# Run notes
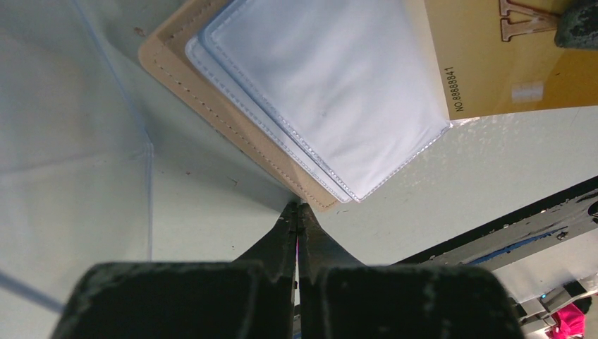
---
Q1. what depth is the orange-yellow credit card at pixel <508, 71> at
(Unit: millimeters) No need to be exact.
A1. 96 mm

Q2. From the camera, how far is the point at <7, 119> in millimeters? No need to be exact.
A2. 81 mm

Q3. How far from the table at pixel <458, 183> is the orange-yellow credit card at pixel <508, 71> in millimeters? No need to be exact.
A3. 96 mm

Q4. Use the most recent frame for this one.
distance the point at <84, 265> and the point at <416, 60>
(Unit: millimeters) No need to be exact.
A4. 163 mm

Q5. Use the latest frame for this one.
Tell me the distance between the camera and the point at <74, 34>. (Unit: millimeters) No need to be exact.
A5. 71 mm

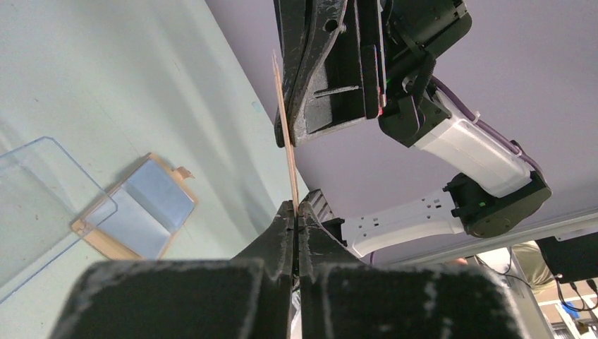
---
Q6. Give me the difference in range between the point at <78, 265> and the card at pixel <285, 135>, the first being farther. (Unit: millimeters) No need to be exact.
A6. 163 mm

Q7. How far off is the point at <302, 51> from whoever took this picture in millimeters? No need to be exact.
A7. 184 mm

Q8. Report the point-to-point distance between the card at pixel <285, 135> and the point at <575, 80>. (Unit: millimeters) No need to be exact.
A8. 763 mm

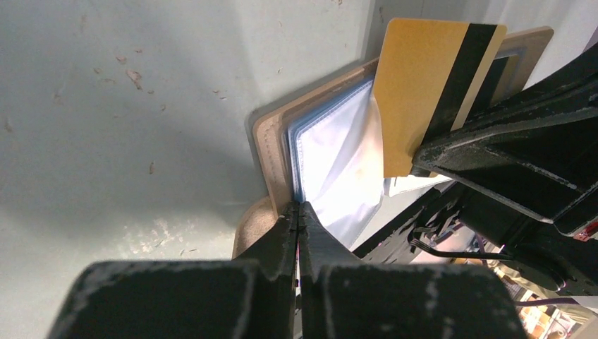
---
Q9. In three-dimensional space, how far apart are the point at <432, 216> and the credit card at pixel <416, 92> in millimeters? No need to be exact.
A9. 216 mm

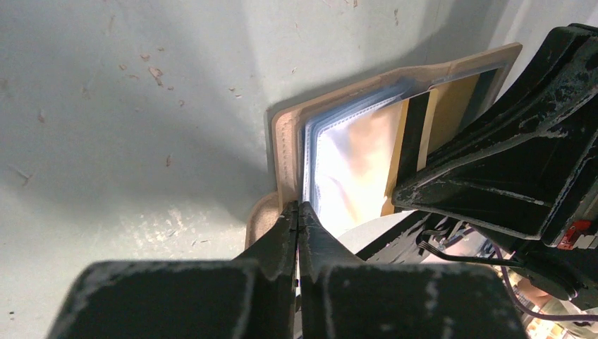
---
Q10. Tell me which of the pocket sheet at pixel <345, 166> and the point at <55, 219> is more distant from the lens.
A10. the pocket sheet at pixel <345, 166>

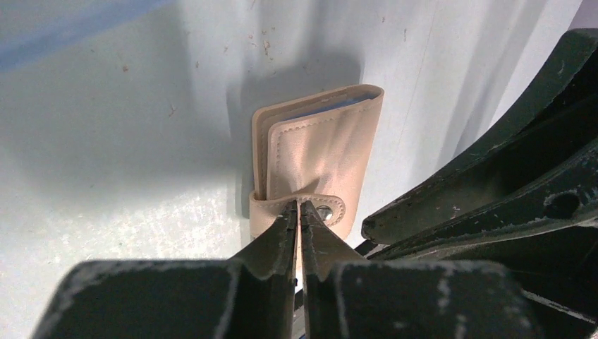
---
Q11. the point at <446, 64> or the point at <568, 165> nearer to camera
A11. the point at <568, 165>

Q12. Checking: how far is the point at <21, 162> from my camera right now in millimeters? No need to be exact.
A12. 81 mm

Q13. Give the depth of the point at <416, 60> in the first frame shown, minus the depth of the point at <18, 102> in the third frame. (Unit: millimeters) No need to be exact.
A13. 30 mm

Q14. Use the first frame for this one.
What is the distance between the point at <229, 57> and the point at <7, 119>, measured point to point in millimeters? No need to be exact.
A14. 62 mm

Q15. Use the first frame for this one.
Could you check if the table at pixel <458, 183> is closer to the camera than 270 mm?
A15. yes

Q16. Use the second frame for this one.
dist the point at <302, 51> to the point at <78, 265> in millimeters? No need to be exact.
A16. 323 mm

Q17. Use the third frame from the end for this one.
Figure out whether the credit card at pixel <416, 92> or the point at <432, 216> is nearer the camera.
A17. the credit card at pixel <416, 92>

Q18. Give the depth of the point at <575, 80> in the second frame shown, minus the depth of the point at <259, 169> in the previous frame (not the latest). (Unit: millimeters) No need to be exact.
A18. 497 mm

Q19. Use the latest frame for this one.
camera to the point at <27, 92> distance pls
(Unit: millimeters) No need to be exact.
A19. 75 mm

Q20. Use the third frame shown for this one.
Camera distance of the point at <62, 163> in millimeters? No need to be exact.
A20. 78 mm

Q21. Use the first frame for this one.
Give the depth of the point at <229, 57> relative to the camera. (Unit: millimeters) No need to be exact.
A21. 81 mm

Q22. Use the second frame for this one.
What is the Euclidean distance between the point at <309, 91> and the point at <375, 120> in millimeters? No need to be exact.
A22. 655 mm

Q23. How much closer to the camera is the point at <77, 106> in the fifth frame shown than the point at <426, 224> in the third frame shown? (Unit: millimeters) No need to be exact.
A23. 241 mm

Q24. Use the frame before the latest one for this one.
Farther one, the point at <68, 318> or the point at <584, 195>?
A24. the point at <584, 195>

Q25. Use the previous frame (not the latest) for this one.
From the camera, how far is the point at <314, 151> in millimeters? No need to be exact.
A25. 136 mm

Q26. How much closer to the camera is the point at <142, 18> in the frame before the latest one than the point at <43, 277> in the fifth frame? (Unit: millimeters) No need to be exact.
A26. 25 mm

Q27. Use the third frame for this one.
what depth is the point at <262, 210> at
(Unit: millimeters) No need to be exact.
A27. 139 mm

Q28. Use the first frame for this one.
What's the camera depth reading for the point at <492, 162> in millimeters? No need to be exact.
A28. 172 mm

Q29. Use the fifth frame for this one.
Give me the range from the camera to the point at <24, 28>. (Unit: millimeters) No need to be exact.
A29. 70 mm

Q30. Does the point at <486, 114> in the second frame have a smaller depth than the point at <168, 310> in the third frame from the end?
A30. no

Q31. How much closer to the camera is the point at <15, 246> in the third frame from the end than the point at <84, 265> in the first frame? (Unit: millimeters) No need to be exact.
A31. 56 mm

